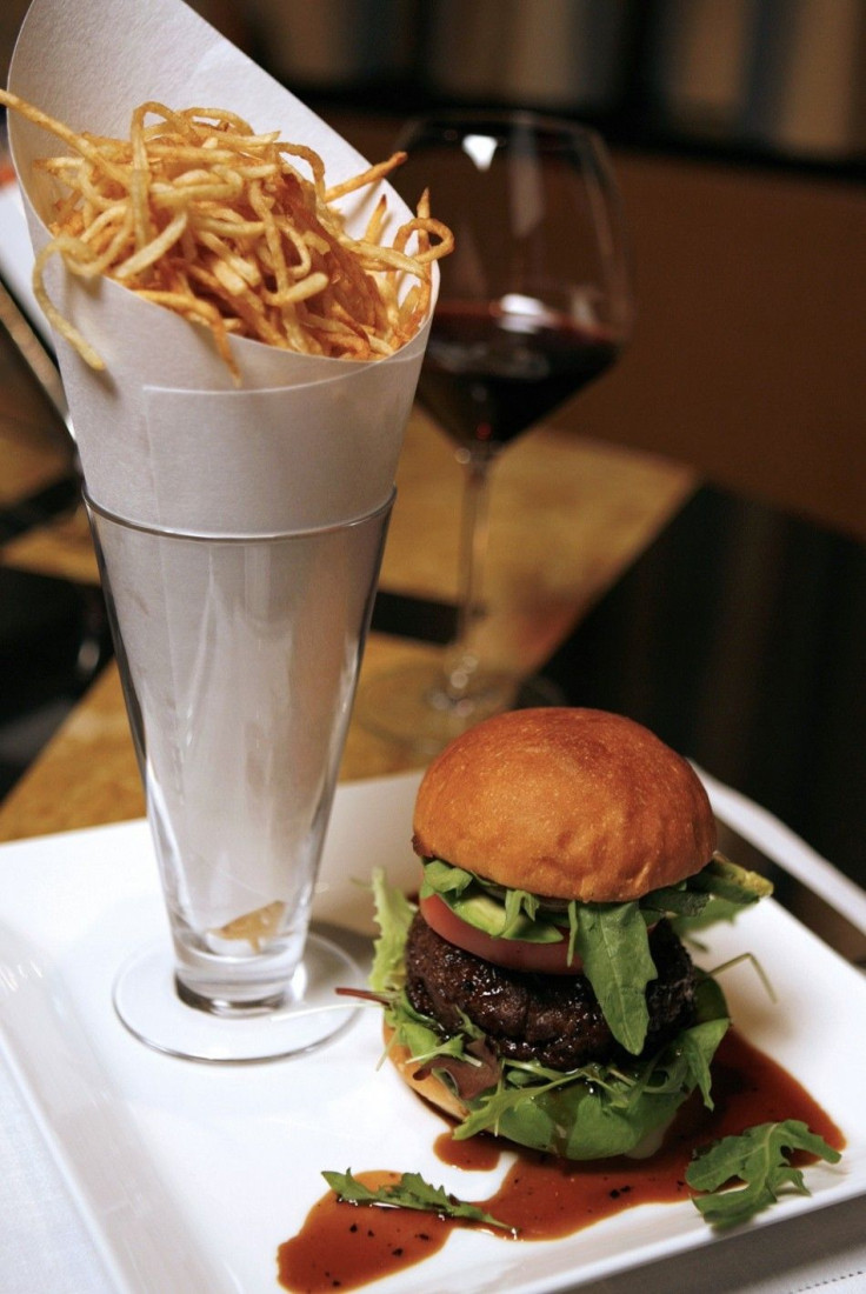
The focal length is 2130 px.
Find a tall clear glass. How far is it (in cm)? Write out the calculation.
Position in the image: (238, 771)
Edge pixels: (234, 1058), (242, 538)
Span in pixels = sqrt((242 - 234)^2 + (1058 - 538)^2) = 520 px
Actual span: about 15.5 cm
Distance from the camera = focal length * actual span / span in pixels = 2130 * 15.5 / 520 = 63.5 cm
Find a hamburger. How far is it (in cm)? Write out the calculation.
Position in the image: (557, 933)
Edge pixels: (550, 1151), (568, 708)
Span in pixels = sqrt((568 - 550)^2 + (1151 - 708)^2) = 443 px
Actual span: about 13.0 cm
Distance from the camera = focal length * actual span / span in pixels = 2130 * 13.0 / 443 = 62.5 cm
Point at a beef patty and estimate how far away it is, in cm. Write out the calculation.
Position in the image: (543, 999)
Edge pixels: (408, 988), (693, 1014)
Span in pixels = sqrt((693 - 408)^2 + (1014 - 988)^2) = 286 px
Actual span: about 8.5 cm
Distance from the camera = focal length * actual span / span in pixels = 2130 * 8.5 / 286 = 63.3 cm
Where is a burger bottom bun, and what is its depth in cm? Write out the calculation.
Position in the image: (573, 1153)
Edge pixels: (392, 1062), (659, 1148)
Span in pixels = sqrt((659 - 392)^2 + (1148 - 1062)^2) = 281 px
Actual span: about 8.2 cm
Distance from the camera = focal length * actual span / span in pixels = 2130 * 8.2 / 281 = 62.2 cm
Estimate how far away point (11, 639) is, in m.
0.936
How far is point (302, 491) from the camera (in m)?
0.581
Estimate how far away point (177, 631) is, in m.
0.607
